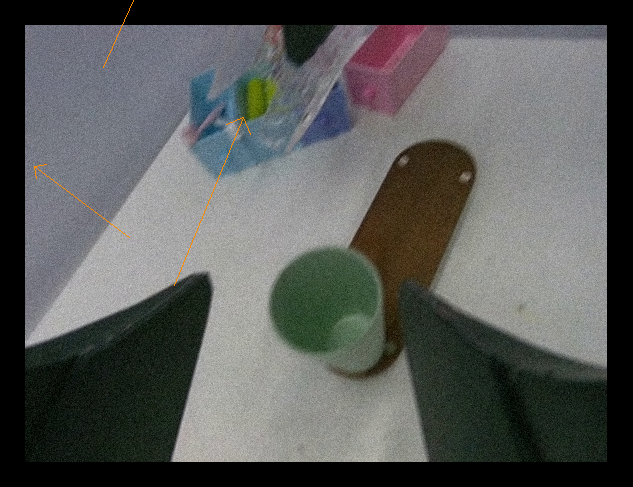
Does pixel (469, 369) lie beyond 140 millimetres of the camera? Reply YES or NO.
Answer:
NO
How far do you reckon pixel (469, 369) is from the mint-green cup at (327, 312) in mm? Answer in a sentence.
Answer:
In the real scene, pixel (469, 369) and the mint-green cup at (327, 312) are separated by 307 millimetres, point to point.
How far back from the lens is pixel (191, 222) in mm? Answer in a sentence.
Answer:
In camera coordinates, pixel (191, 222) has a depth of 571 millimetres.
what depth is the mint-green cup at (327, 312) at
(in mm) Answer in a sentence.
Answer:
The picture puts the mint-green cup at (327, 312) at a depth of 383 millimetres.
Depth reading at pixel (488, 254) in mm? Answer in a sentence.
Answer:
The distance from the camera to pixel (488, 254) comes out to 428 millimetres.
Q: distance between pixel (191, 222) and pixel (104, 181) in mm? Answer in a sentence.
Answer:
The distance from pixel (191, 222) to pixel (104, 181) is 198 millimetres.
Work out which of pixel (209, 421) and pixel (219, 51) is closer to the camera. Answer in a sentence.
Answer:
From the camera's viewpoint, the closer of pixel (209, 421) and pixel (219, 51) is pixel (209, 421).
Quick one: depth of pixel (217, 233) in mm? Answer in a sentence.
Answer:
The picture puts pixel (217, 233) at a depth of 547 millimetres.
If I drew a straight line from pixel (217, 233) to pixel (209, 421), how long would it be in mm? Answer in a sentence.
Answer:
Taking depth into account, pixel (217, 233) and pixel (209, 421) are 245 millimetres apart.
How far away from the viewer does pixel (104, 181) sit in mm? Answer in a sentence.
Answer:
The distance between the lens and pixel (104, 181) is 642 millimetres.
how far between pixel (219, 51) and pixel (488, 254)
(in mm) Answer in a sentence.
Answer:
The segment joining pixel (219, 51) and pixel (488, 254) has a length of 674 millimetres.
